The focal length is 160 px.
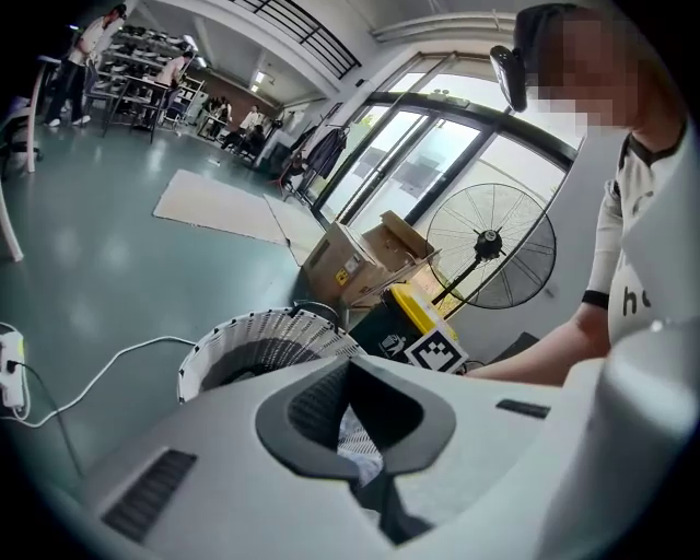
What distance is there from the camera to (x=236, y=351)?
0.35 meters

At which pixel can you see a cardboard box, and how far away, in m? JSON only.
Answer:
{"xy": [350, 269], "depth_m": 0.992}

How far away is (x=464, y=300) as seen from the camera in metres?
0.80

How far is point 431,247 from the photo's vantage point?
1077 mm

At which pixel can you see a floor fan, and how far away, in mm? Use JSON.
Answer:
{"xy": [490, 246], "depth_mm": 783}

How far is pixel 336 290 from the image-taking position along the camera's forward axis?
1038 mm

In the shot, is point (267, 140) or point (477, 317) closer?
point (477, 317)

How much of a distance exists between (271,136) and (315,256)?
3937 millimetres

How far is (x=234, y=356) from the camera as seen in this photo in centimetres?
35.8

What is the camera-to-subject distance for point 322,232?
7.625 ft

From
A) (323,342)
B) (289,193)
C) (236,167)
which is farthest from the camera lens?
(289,193)

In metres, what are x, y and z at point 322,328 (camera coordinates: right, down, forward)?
(-0.071, 0.140, 0.431)

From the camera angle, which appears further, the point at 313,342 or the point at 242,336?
the point at 313,342

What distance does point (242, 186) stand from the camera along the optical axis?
69.36 inches

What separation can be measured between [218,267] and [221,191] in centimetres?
114.9

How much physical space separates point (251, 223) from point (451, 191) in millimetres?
2013

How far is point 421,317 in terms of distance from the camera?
1.926 ft

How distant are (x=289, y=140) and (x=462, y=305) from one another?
434.4 centimetres

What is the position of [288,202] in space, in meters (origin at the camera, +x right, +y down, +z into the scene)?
(-0.942, -1.159, 2.373)
